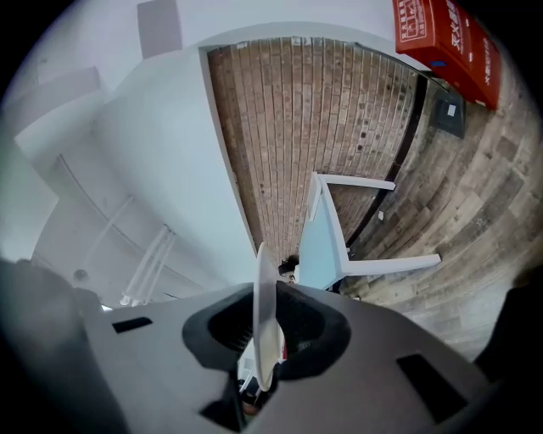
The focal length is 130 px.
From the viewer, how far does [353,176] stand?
0.953 m

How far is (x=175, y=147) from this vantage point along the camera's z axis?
2.594ft

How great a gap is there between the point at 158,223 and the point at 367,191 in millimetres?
2684

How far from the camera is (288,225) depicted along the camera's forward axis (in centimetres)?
153.4

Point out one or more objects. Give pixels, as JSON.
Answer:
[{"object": "plate", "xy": [265, 322]}]

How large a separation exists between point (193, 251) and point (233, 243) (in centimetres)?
115.9

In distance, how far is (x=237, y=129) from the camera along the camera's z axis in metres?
0.805

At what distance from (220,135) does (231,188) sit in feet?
1.421

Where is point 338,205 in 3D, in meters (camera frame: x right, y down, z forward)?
(0.680, -0.135, 1.205)

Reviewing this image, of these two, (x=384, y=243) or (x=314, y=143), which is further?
(x=384, y=243)

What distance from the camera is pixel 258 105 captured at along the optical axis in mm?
674

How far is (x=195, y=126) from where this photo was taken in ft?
2.217

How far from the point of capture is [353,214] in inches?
49.79

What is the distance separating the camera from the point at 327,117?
2.212 ft

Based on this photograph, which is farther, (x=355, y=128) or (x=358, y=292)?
(x=358, y=292)

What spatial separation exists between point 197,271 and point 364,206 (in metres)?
3.517

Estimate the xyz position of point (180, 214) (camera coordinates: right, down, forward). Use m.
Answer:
(-1.143, -0.061, 1.411)
